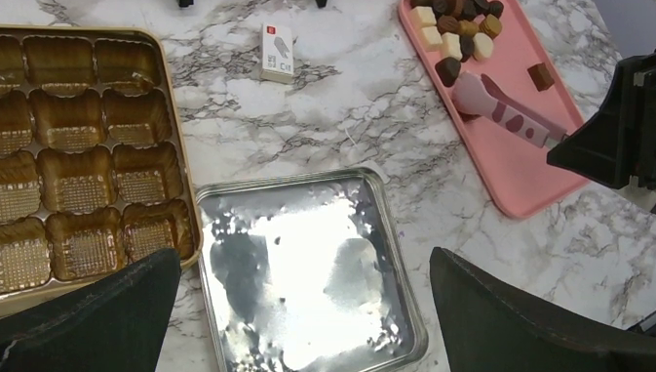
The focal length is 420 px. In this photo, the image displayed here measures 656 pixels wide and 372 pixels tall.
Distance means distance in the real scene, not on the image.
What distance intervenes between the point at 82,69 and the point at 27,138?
6.4 centimetres

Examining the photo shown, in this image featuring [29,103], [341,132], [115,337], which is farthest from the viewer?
[341,132]

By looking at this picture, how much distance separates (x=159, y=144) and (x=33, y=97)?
8.7 centimetres

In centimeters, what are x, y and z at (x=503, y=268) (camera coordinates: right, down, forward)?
(19.2, 9.1, 45.8)

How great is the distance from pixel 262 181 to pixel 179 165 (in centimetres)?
8.9

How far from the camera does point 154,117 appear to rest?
333 mm

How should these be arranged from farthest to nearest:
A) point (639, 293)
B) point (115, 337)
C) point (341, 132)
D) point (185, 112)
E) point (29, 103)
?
1. point (639, 293)
2. point (341, 132)
3. point (185, 112)
4. point (29, 103)
5. point (115, 337)

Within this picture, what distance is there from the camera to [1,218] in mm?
278

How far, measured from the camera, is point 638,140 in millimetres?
320

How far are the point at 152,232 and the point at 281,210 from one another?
0.11m

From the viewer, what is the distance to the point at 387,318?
379 mm

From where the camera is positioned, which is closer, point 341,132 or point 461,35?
point 341,132

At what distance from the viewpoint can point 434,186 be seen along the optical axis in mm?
456

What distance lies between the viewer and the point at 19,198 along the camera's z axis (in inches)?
11.23

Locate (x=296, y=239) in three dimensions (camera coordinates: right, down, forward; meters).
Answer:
(-0.028, 0.047, 0.370)

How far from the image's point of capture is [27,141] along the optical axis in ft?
0.97

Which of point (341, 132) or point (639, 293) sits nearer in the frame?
point (341, 132)

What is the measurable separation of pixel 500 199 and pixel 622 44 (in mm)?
483

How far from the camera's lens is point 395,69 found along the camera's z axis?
1.606 feet

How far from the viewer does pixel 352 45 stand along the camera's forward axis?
47.5 cm

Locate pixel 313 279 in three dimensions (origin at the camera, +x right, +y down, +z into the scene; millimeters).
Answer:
(-13, 81, 364)

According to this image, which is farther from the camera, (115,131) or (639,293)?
(639,293)

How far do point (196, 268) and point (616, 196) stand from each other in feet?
1.86
